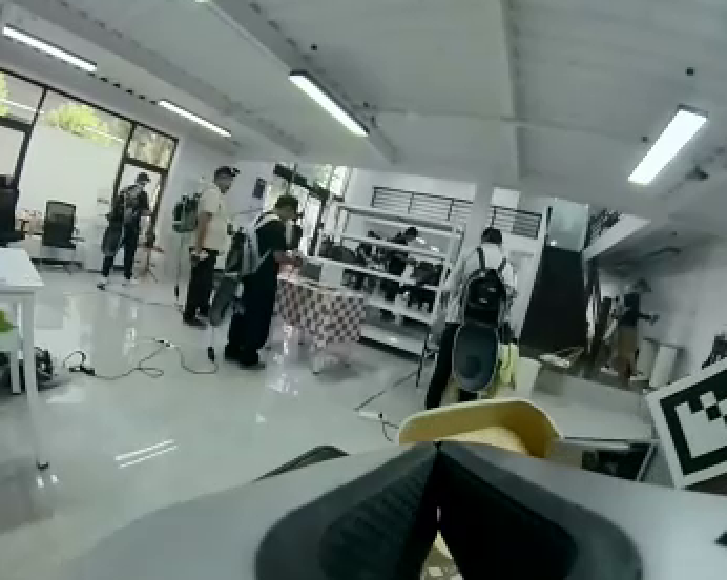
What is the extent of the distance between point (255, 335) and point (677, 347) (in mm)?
5664

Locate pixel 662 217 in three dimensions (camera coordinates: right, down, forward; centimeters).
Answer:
(369.6, -94.0, 282.4)

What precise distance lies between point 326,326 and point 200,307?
68.58 inches

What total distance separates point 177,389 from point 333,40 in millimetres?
3025

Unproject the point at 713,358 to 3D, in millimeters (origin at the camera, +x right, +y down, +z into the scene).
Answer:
(4117, 868, 2341)

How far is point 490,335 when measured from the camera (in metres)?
2.044

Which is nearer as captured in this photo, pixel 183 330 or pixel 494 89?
pixel 494 89

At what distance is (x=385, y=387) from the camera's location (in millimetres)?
2991

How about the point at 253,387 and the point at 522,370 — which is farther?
the point at 522,370

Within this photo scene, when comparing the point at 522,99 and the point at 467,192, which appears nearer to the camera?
the point at 522,99

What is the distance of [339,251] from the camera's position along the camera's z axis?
4793 millimetres

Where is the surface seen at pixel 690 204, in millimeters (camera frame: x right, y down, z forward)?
(3741, -1030, 2419)

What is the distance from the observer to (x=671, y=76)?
1.262 metres

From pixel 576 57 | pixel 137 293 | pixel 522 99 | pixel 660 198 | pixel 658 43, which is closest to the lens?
pixel 658 43

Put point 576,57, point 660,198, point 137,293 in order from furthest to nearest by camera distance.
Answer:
1. point 137,293
2. point 660,198
3. point 576,57

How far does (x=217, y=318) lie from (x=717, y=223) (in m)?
5.741

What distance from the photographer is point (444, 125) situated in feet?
11.172

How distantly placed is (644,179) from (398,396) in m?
3.037

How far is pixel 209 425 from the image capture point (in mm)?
1811

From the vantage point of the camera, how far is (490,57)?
201.5 centimetres

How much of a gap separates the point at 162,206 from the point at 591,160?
6752 mm

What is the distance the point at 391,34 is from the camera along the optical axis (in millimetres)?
2124

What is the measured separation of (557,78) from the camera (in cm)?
189.4
